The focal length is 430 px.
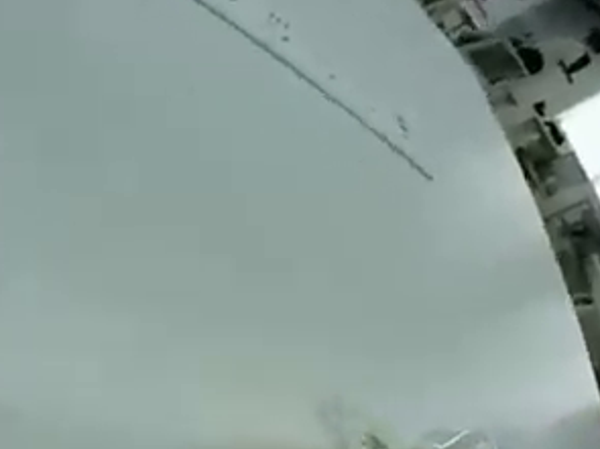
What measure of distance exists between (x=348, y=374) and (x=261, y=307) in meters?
0.04

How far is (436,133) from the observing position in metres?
0.40

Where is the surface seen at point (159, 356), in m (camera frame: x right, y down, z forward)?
(-0.039, 0.034, 0.107)

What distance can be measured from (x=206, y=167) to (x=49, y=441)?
0.347 ft

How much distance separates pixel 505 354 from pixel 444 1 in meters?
2.41

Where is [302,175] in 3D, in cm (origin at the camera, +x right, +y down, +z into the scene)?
(0.1, -2.2, 19.5)

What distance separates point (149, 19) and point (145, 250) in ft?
0.36

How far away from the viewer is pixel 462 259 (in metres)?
0.29

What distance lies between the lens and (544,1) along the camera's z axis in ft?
17.60

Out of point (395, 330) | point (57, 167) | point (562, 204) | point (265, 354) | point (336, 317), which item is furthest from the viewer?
point (562, 204)

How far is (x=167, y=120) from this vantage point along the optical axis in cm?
15.0

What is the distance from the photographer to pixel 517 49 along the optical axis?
7.707 ft

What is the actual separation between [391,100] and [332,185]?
163 millimetres

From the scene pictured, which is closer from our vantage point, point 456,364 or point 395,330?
point 395,330

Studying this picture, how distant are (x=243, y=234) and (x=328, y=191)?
0.07m

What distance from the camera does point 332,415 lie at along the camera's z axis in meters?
0.14

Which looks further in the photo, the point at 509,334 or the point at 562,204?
the point at 562,204

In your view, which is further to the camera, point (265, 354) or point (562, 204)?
point (562, 204)

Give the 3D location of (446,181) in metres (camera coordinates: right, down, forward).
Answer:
(0.122, -0.037, 0.348)

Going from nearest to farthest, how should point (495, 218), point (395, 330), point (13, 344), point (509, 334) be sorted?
1. point (13, 344)
2. point (395, 330)
3. point (509, 334)
4. point (495, 218)

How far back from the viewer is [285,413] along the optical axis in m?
0.13

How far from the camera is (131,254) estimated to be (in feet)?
0.38

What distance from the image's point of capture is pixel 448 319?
0.770 ft
